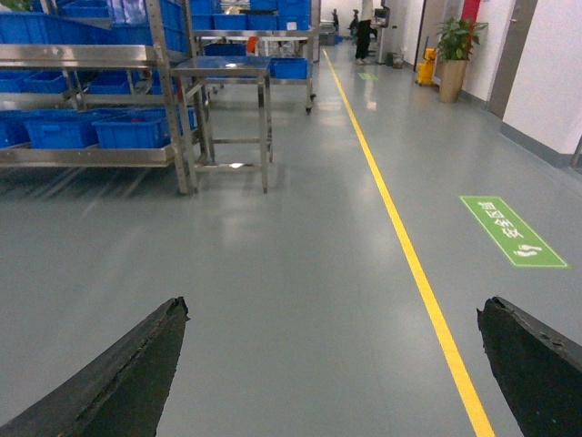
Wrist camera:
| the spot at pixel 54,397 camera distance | 0.066 metres. |
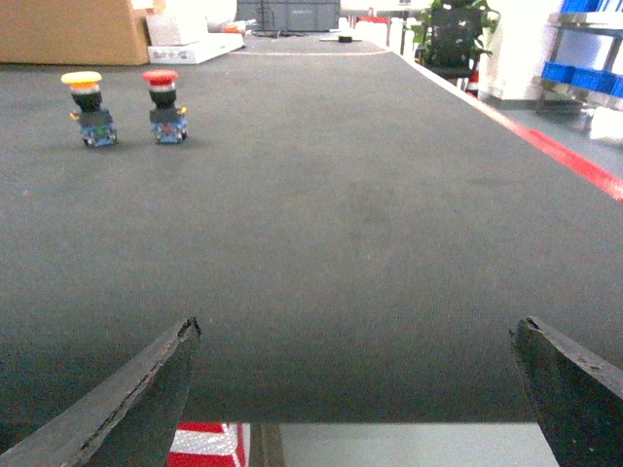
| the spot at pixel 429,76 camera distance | 0.955 metres. |
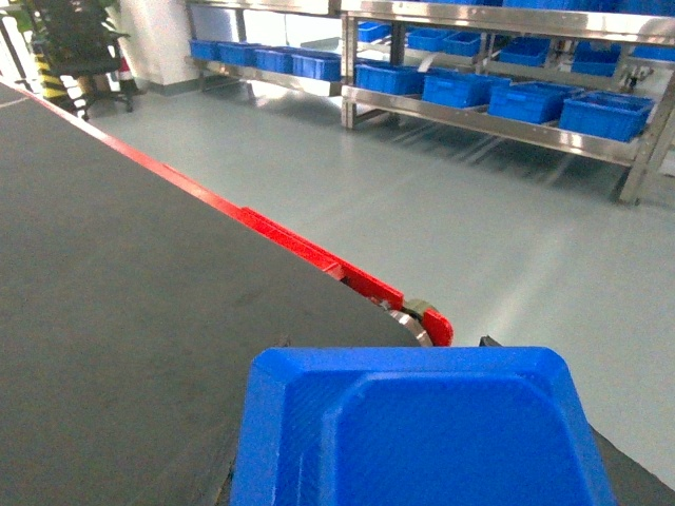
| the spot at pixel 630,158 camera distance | 2.213 metres. |
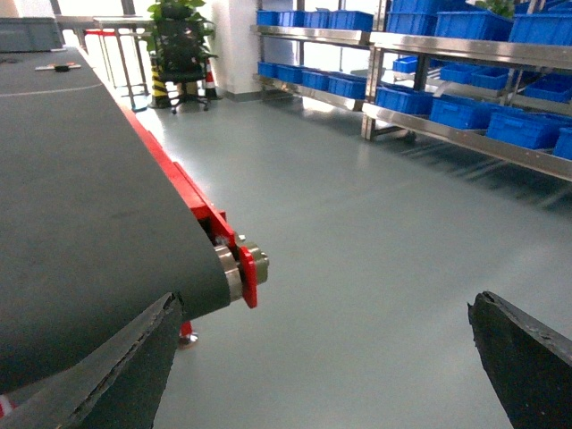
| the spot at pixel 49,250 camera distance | 0.489 metres. |
